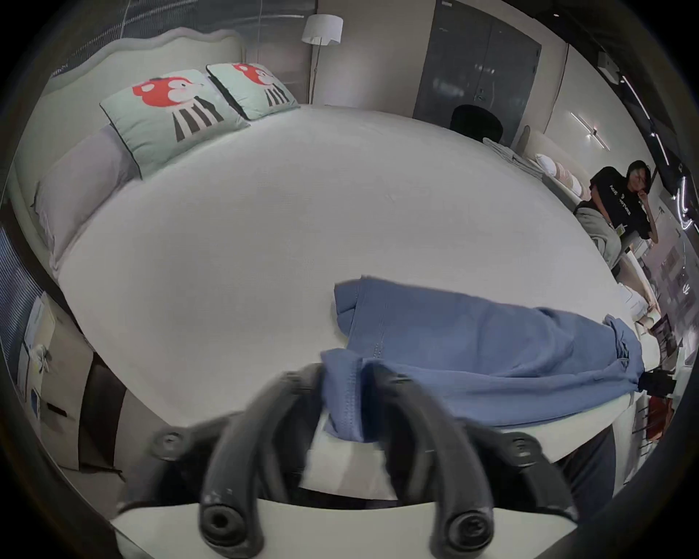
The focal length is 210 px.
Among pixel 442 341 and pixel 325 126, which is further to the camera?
pixel 325 126

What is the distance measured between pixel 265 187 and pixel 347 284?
20.8cm

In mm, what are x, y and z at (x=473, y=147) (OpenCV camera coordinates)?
(570, -610, 718)

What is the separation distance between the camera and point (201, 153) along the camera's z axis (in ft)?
1.260

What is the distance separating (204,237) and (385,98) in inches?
113.55

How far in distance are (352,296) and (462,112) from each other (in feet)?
7.130

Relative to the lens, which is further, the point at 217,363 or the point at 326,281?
the point at 326,281

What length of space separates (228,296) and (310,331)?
80mm

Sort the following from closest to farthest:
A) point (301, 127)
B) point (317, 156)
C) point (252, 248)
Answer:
point (252, 248)
point (317, 156)
point (301, 127)

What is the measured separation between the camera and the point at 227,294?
0.160 meters

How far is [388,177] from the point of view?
0.322 m

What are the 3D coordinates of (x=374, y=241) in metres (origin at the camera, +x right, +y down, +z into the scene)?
(0.026, -0.041, 0.217)

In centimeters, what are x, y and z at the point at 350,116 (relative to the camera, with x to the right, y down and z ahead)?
(0.0, -71.0, 72.2)

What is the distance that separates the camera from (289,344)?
0.142 meters

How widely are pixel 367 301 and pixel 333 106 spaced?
4.430 feet

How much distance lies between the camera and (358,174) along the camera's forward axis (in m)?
0.317

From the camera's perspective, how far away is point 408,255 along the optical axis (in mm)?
209

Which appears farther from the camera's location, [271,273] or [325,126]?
[325,126]

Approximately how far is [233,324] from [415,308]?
151 mm

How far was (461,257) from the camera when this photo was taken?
0.714 feet

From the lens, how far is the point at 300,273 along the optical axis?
0.182 metres

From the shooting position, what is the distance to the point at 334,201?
0.845ft

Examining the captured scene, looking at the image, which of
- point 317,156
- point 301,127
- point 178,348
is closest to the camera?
point 178,348
